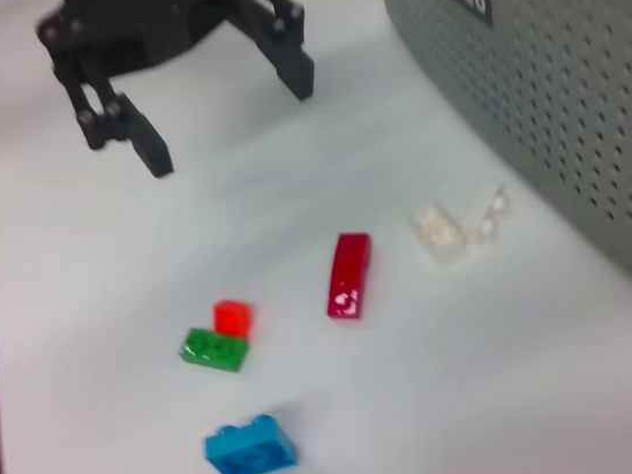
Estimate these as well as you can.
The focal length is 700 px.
What is the distance between the camera and the spot at pixel 202,351 in centimeters?
34
does the spot at pixel 54,465 exceed 20 centimetres in distance from the camera
Write 1 for yes and 0 for no.
1
What is the true 3D distance from the spot at pixel 531,369 to the spot at pixel 70,329 in centimeters?
24
From the spot at pixel 83,168, how far is the spot at pixel 202,351 in centimeters?
19
Give me the depth of the spot at pixel 226,170. Report lengths in centimeters.
43
How much is the distance from the spot at pixel 54,465 to the spot at pixel 268,231 in centimeters?
16
